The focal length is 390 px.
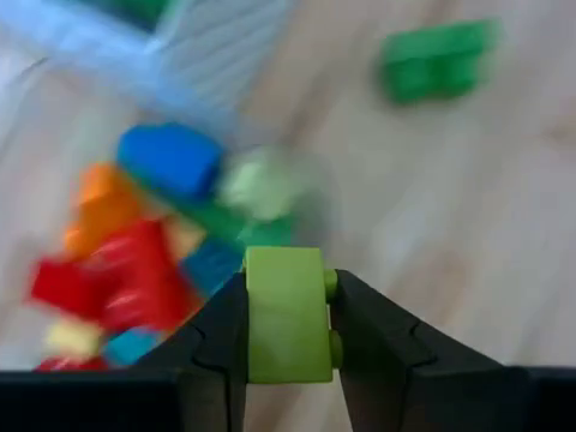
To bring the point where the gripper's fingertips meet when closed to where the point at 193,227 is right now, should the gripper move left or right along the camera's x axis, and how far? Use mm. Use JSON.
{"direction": "left", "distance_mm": 57}

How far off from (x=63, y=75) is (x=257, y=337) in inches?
11.93

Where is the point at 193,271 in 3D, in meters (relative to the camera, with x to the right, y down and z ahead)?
(-0.057, 0.033, 0.229)

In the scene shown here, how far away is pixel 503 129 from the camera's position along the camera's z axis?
10.69 inches

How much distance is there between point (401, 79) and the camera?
0.250 metres

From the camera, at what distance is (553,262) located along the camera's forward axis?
26.1 centimetres

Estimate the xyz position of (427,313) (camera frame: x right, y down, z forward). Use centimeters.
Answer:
(9.1, 6.4, 26.2)

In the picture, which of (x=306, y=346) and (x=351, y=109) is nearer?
(x=306, y=346)

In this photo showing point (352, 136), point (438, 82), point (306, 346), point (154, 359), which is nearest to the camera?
point (154, 359)

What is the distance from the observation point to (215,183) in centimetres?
22.5

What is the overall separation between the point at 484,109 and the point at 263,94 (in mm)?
151

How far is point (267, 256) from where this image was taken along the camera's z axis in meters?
0.097

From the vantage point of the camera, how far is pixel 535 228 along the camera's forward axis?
26.4 cm

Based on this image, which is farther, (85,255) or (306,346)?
(85,255)

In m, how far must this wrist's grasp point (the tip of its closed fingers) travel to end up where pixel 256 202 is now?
0.115

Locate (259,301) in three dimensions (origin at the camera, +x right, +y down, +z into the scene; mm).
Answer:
(-7, 20, 91)

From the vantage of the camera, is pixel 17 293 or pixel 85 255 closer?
pixel 85 255

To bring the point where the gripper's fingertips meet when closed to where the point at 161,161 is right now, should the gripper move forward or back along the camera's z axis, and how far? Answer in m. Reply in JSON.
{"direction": "forward", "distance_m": 0.103}

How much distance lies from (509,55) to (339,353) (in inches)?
10.67

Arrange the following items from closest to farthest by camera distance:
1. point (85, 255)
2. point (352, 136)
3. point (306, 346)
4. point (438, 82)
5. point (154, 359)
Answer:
point (154, 359) < point (306, 346) < point (85, 255) < point (438, 82) < point (352, 136)

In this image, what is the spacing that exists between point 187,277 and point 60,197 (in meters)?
0.139

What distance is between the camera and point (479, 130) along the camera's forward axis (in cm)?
27.2

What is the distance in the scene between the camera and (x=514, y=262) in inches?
10.32

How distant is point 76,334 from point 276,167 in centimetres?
16.0

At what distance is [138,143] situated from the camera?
0.712 ft

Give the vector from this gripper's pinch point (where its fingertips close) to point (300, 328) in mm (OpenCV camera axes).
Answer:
(2, 6, -20)

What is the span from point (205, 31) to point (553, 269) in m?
0.255
